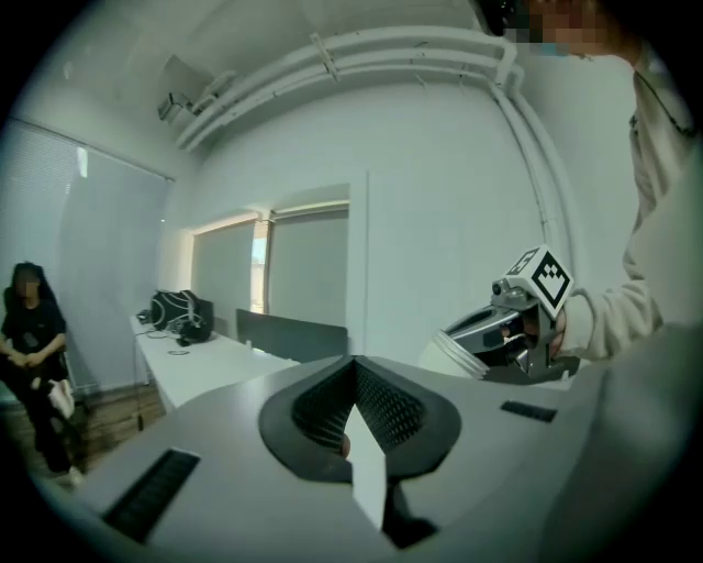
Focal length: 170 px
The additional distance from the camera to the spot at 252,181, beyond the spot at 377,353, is 324 millimeters.
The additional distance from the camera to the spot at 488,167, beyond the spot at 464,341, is 496 millimeters.
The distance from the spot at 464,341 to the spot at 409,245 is 667 millimeters.
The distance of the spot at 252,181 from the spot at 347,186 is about 861 millimeters.
